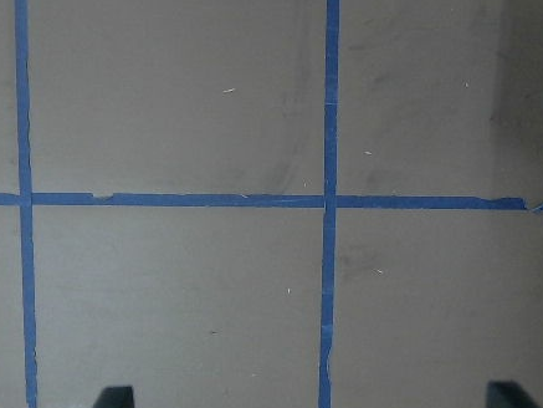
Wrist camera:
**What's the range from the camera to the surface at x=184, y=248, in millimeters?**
466 millimetres

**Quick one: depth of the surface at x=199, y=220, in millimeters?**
462 millimetres

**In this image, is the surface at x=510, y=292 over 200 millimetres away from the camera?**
yes

